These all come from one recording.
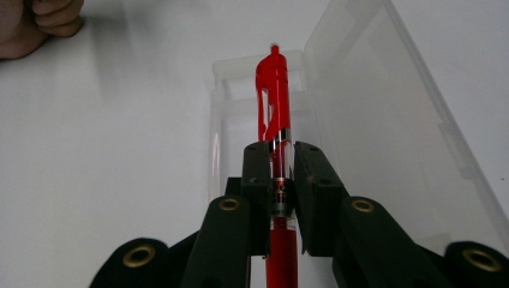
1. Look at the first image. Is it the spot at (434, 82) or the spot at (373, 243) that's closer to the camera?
spot at (373, 243)
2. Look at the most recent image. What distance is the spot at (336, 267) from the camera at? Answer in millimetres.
70
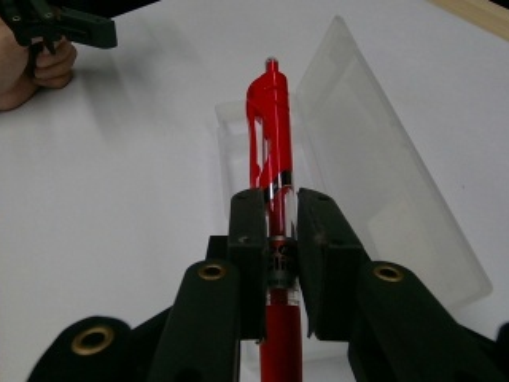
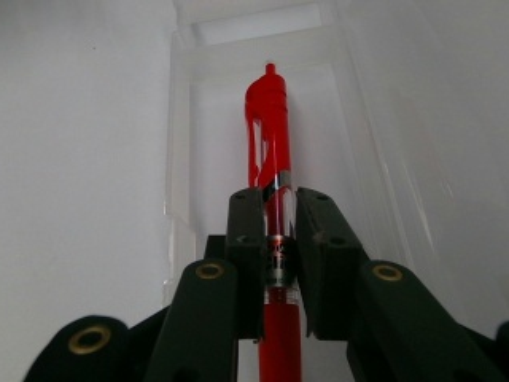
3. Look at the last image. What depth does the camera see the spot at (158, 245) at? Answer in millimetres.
131
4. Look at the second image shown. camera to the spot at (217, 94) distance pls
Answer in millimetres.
346
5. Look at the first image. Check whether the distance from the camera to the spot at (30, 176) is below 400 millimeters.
yes
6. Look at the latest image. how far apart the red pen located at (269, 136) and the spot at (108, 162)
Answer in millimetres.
82
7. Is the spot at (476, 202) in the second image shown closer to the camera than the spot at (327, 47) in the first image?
no
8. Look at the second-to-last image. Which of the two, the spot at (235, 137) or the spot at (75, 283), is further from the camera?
spot at (235, 137)
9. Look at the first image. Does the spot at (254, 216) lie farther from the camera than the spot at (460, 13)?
no
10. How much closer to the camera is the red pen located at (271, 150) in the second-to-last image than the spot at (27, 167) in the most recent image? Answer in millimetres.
56
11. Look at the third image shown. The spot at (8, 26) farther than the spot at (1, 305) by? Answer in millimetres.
73
